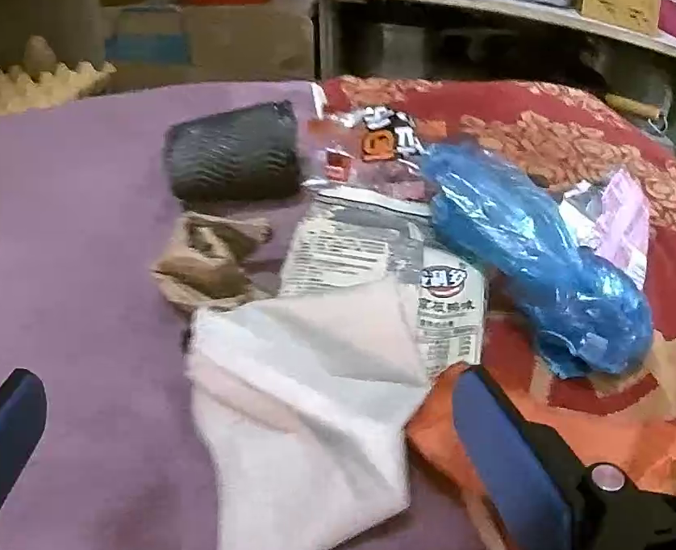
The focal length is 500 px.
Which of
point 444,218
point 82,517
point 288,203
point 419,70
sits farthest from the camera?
point 419,70

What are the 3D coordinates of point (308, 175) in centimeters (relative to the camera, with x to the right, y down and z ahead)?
(-1.8, -6.3, 31.2)

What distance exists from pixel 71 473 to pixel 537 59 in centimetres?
109.0

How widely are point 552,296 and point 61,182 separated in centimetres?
30.9

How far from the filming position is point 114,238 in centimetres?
25.9

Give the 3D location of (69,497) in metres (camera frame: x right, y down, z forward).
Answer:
(-0.089, 0.080, 0.143)

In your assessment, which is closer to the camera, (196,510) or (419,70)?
(196,510)

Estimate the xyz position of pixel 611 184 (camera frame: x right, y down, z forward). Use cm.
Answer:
(15.3, -4.5, 24.3)

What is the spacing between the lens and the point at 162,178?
0.313m

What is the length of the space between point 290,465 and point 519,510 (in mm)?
77

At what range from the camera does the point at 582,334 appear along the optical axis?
0.182 m

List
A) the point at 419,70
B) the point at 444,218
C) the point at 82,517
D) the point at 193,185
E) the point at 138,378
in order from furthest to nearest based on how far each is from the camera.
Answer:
1. the point at 419,70
2. the point at 193,185
3. the point at 444,218
4. the point at 138,378
5. the point at 82,517

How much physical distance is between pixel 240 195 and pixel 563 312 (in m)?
0.185

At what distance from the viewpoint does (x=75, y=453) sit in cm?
15.7

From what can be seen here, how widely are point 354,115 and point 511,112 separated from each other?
250mm

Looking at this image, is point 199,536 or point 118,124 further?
point 118,124

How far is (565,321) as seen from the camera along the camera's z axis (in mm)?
186

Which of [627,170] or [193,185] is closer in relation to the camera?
[193,185]

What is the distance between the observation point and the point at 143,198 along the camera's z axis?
0.965 feet

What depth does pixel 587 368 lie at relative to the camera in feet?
0.652

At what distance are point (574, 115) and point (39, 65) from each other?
760mm

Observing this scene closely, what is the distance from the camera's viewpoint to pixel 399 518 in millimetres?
153

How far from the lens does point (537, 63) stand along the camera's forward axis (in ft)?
3.076
